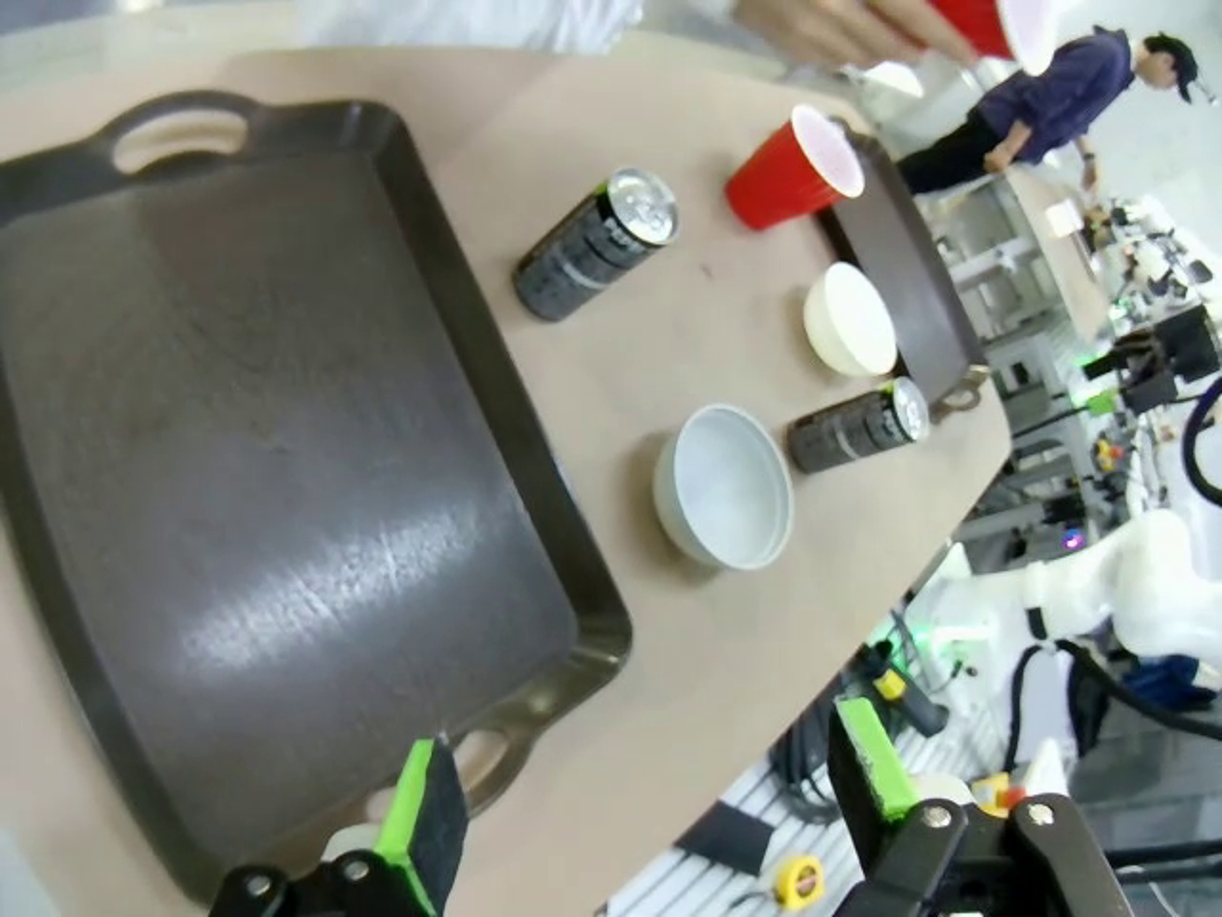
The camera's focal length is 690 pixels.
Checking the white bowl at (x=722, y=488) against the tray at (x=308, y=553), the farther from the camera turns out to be the white bowl.
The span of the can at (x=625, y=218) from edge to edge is two inches.
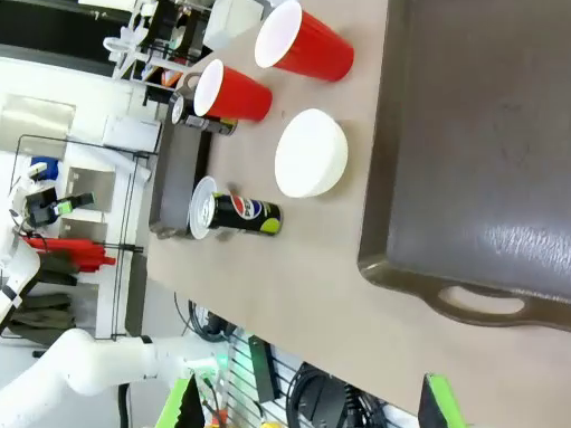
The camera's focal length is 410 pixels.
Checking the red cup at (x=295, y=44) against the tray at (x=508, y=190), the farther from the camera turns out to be the red cup.
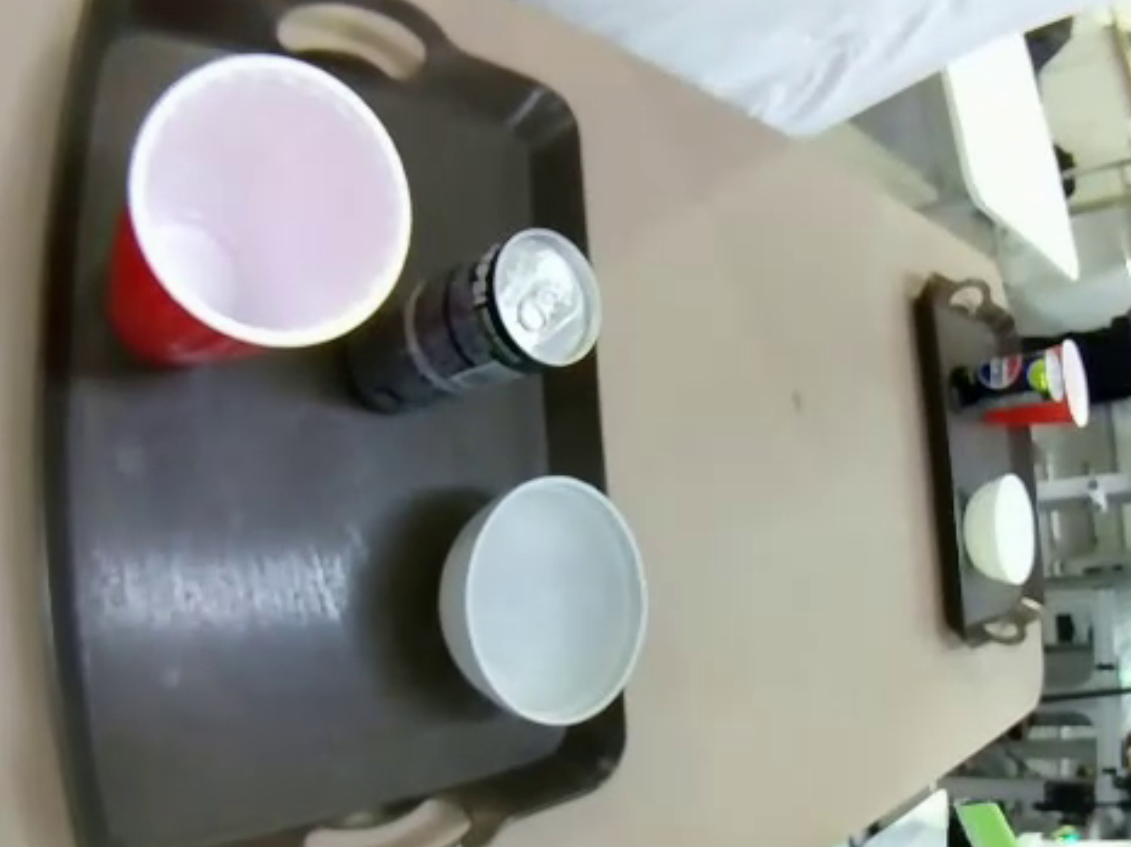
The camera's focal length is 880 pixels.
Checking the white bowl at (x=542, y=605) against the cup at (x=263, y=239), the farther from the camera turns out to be the white bowl.
